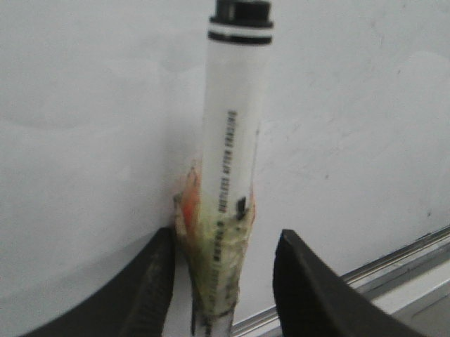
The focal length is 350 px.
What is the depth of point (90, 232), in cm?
10.4
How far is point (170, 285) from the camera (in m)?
0.106
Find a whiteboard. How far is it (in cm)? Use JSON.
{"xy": [102, 77], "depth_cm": 8.7}
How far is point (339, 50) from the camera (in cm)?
11.4
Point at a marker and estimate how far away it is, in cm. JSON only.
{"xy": [216, 203], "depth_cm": 9.3}
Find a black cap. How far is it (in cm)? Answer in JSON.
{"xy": [246, 13], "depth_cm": 7.6}
